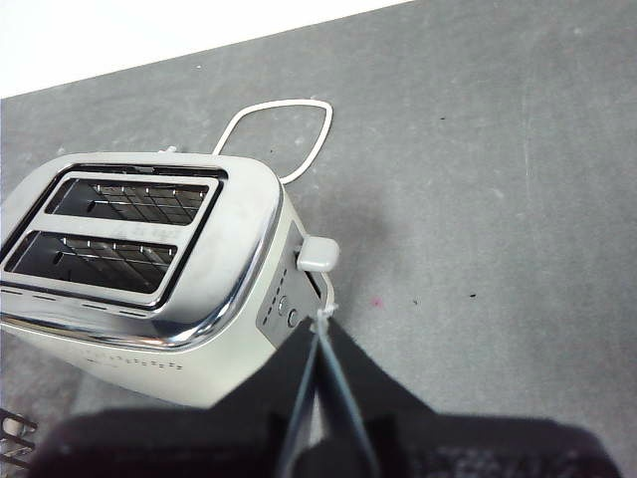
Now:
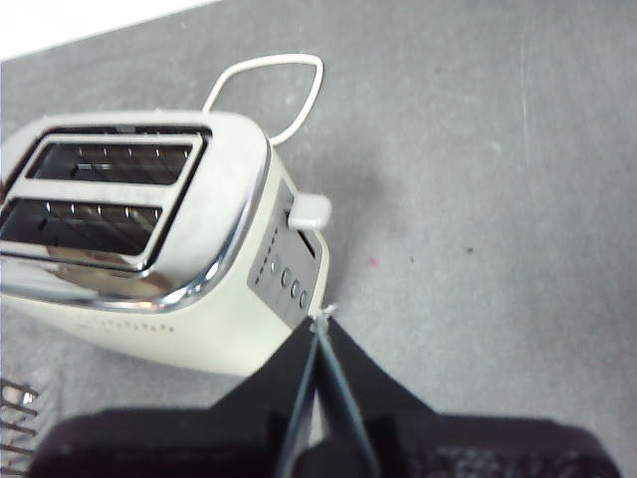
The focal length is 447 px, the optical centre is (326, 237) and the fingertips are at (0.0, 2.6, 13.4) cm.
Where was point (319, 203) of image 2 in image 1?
[326, 245]
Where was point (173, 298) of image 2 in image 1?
[183, 337]
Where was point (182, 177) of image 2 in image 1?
[197, 218]
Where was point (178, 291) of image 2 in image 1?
[189, 330]
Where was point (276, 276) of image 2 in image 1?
[283, 316]
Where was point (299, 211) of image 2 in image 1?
[307, 253]
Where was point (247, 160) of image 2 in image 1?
[260, 203]
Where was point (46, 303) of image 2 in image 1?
[54, 336]
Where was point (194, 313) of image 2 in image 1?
[203, 352]
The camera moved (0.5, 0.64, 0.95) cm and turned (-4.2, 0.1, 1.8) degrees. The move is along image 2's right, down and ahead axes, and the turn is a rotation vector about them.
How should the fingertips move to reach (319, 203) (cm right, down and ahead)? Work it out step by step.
Match in image 1: (326, 245)
Lens distortion: small
Corrected for the turn = (326, 245) rotated by (4.2, -0.1, -1.8) degrees = (325, 212)
Parallax in y = 212 - 203 = 9 px, too small to triangulate
Estimated depth ≈ 31.6 cm
Right of the camera = (x - centre x) × depth / focal length = (319 - 326) × 31.6 / 447 = -0.5 cm
Down from the camera = (y - centre y) × depth / focal length = (203 - 237) × 31.6 / 447 = -2.4 cm
Offset = (right, down, depth) - fingertips = (-0.5, -2.4, 31.6) - (0.0, 2.6, 13.4) = (-0.5, -5.0, 18.2) cm
Between the fingers? no
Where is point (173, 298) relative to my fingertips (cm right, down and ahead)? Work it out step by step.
Match in image 1: (183, 337)
Lens distortion: small
Corrected for the turn = (183, 337) rotated by (4.2, -0.1, -1.8) degrees = (187, 308)
Parallax in x = 187 - 173 = 14 px
Pixels from centre = 187 - 326 = -139 px
Depth = (focal length × move right - pixels from centre × move ahead) / parallax = (447 × 0.5 - (-139) × 0.95) / 14 = (223.5 - (-132.05)) / 14 = 355.55 / 14 = 25.4 cm
Right of the camera = (x - centre x) × depth / focal length = (173 - 326) × 25.4 / 447 = -8.7 cm
Down from the camera = (y - centre y) × depth / focal length = (298 - 237) × 25.4 / 447 = 3.5 cm
Offset = (right, down, depth) - fingertips = (-8.7, 3.5, 25.4) - (0.0, 2.6, 13.4) = (-8.7, 0.9, 12.0) cm
Between the fingers? no
